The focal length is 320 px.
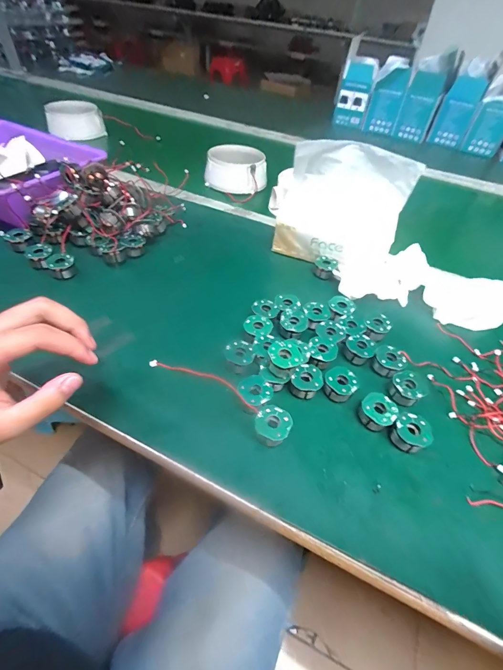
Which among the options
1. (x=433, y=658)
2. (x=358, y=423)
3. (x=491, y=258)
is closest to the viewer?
(x=358, y=423)

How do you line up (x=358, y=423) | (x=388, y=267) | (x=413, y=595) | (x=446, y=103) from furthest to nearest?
1. (x=446, y=103)
2. (x=388, y=267)
3. (x=358, y=423)
4. (x=413, y=595)

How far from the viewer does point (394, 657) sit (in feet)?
2.61

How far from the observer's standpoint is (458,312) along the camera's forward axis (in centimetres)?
41.1

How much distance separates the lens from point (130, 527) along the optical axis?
440 mm

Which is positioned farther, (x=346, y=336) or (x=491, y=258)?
(x=491, y=258)

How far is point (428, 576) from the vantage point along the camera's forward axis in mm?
227

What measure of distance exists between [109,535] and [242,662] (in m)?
0.21

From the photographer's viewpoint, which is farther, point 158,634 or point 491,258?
point 491,258

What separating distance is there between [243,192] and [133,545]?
0.61 m

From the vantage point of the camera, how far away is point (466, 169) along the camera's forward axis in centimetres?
90.7

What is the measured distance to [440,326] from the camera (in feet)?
1.33

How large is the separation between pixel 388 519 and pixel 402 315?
0.799 feet

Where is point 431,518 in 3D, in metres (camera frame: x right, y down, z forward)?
(0.144, 0.146, 0.256)

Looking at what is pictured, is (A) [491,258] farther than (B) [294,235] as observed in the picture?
Yes

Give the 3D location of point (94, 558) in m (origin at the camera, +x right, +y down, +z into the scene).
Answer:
(-0.195, 0.278, 0.398)

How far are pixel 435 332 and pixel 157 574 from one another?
52.7 cm

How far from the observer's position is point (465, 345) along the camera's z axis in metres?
0.38

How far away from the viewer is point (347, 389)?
308 millimetres

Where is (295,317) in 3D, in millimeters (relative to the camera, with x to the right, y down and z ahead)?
(51, -20, 369)

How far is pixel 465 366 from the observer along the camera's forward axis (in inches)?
14.28

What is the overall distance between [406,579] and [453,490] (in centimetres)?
8.7

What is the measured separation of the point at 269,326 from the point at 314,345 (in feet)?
0.18
